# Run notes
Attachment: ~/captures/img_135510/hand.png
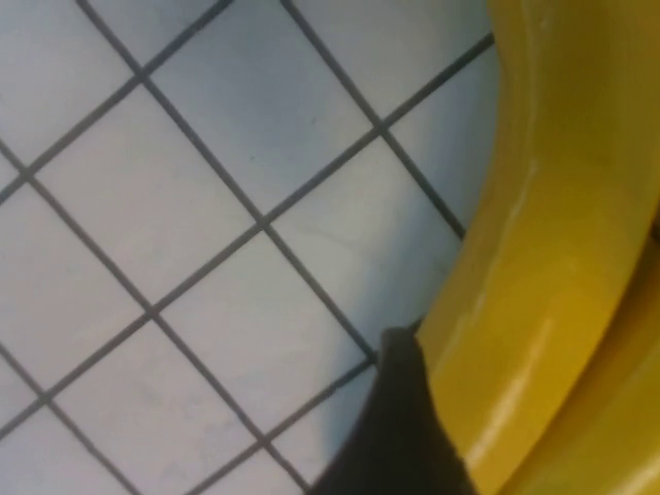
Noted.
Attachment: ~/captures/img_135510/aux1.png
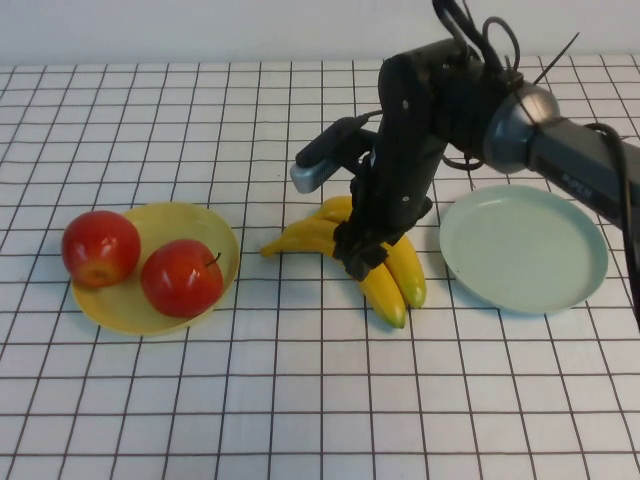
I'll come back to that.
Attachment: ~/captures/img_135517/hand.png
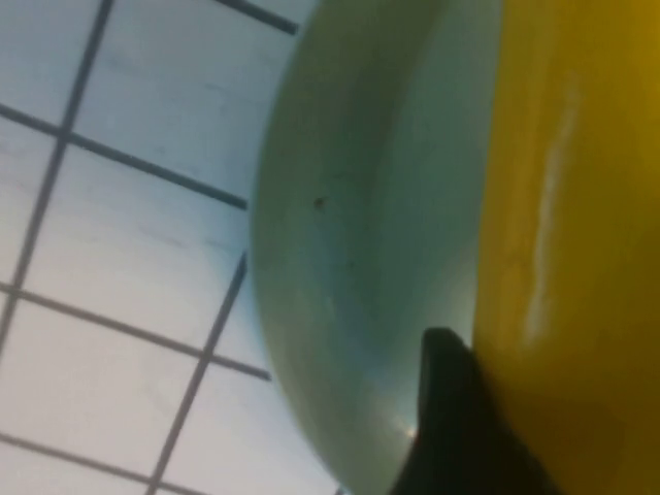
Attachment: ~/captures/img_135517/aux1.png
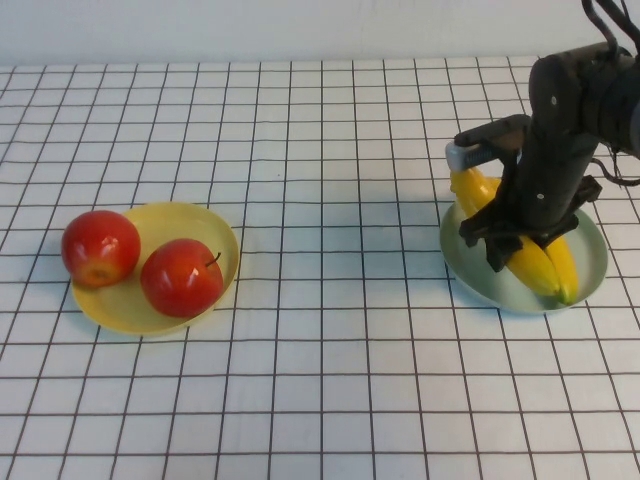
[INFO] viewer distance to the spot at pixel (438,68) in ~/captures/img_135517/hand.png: 149 millimeters.
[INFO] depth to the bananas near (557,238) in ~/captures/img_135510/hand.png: 131 millimeters.
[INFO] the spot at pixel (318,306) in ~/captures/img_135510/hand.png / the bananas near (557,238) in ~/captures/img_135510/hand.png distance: 84 millimeters.
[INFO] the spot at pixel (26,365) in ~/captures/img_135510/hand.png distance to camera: 198 millimeters.
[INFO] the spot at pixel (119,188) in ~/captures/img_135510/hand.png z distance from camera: 188 millimeters.
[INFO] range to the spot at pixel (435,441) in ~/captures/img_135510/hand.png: 77 millimeters.
